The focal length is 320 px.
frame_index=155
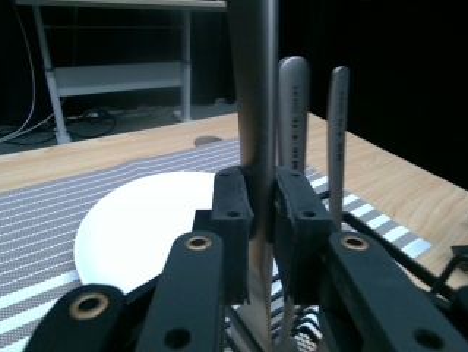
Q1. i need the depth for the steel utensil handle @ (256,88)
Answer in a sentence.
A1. Looking through the camera, the steel utensil handle @ (256,88) is about 85 mm away.

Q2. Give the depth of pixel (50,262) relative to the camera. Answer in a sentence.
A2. The image puts pixel (50,262) at a depth of 276 mm.

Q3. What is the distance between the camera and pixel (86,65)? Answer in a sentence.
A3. Measured from the camera, pixel (86,65) is 1749 mm away.

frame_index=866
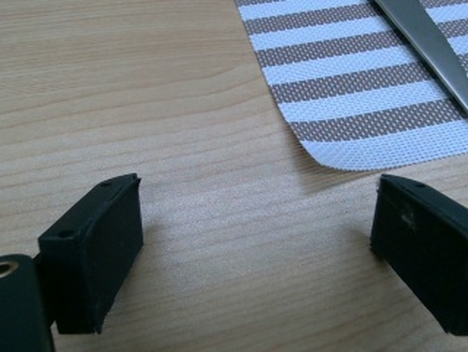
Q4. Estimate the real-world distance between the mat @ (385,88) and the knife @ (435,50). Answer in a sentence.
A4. Taking depth into account, the mat @ (385,88) and the knife @ (435,50) are 30 mm apart.

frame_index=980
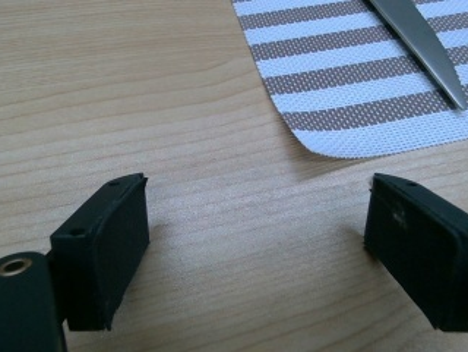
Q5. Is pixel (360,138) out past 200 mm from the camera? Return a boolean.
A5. False

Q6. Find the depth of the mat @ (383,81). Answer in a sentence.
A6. Looking through the camera, the mat @ (383,81) is about 140 mm away.

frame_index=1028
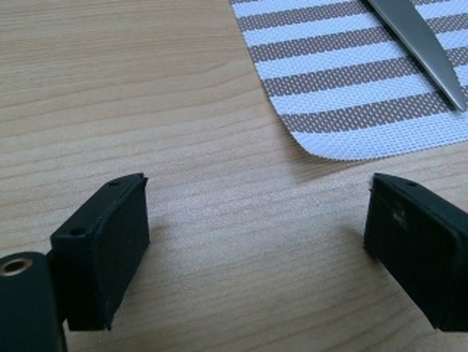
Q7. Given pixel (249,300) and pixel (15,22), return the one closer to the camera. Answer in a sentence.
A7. Between pixel (249,300) and pixel (15,22), the lens is nearest to pixel (249,300).

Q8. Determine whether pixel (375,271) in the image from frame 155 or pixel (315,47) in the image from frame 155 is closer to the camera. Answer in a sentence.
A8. When pixel (375,271) in the image from frame 155 and pixel (315,47) in the image from frame 155 are compared by distance to the camera, the closer is pixel (375,271) in the image from frame 155.

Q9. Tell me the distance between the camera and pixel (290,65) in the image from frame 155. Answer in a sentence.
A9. Looking through the camera, pixel (290,65) in the image from frame 155 is about 89 mm away.

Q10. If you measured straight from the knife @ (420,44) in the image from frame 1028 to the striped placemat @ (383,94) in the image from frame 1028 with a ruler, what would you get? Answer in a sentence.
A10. Between the knife @ (420,44) in the image from frame 1028 and the striped placemat @ (383,94) in the image from frame 1028, the distance is 33 mm.

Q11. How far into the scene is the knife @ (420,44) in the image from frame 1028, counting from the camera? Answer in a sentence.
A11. From the look of it, the knife @ (420,44) in the image from frame 1028 is 145 mm from the camera.

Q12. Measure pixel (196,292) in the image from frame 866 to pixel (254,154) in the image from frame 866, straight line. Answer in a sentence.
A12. A string stretched from pixel (196,292) in the image from frame 866 to pixel (254,154) in the image from frame 866 would measure 53 mm.

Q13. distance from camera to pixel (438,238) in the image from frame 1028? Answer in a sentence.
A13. From the lens, pixel (438,238) in the image from frame 1028 is about 66 mm away.

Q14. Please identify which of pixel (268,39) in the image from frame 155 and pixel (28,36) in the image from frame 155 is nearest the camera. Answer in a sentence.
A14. In the depth comparison of pixel (268,39) in the image from frame 155 and pixel (28,36) in the image from frame 155, the closer one is pixel (268,39) in the image from frame 155.

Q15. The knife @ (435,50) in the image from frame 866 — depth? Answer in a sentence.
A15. Relative to the camera, the knife @ (435,50) in the image from frame 866 sits at a depth of 141 mm.

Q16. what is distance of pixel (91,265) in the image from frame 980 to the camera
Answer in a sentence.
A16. The depth of pixel (91,265) in the image from frame 980 is 61 mm.

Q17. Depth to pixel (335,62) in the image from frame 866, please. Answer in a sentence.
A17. Relative to the camera, pixel (335,62) in the image from frame 866 sits at a depth of 144 mm.

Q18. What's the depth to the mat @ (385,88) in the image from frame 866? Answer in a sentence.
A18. The camera is separated from the mat @ (385,88) in the image from frame 866 by 137 mm.

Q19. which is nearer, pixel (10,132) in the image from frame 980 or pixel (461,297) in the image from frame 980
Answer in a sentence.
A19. Of pixel (10,132) in the image from frame 980 and pixel (461,297) in the image from frame 980, the shallower in depth is pixel (461,297) in the image from frame 980.

